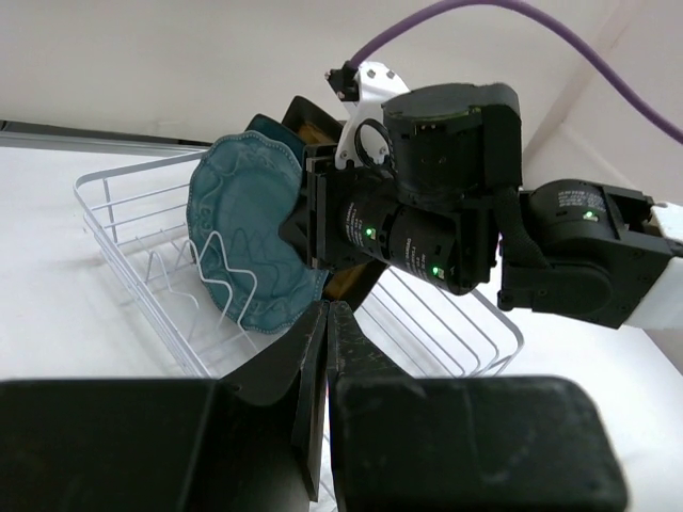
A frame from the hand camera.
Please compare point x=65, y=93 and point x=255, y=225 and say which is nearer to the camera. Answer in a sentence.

The nearer one is point x=255, y=225.

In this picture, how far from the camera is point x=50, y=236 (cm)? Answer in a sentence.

It's roughly 47.0 cm from the lens.

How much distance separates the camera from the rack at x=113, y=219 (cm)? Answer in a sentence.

The rack at x=113, y=219 sits about 51.0 cm away.

